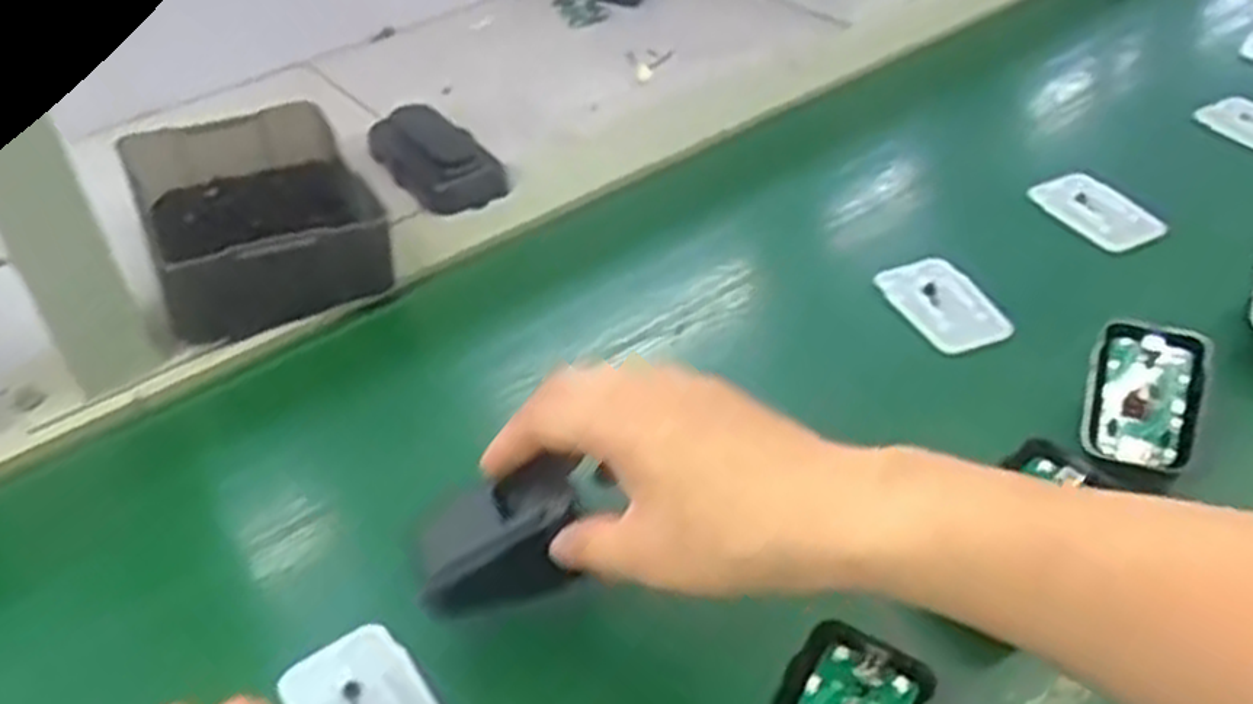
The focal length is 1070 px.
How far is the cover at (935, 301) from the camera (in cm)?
54.9
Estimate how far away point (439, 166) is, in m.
0.636
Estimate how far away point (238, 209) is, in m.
0.560
